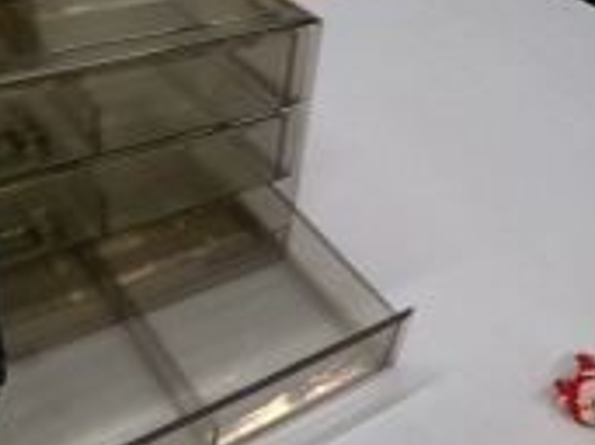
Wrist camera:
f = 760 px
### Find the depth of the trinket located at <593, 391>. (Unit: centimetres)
approximately 26.2 cm

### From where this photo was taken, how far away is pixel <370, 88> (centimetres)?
approximately 44.0 cm

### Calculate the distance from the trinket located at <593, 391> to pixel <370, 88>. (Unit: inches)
approximately 9.2 in

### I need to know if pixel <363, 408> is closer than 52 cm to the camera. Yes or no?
yes

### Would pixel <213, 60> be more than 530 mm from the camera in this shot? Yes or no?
no

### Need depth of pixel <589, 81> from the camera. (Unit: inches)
approximately 19.1 in

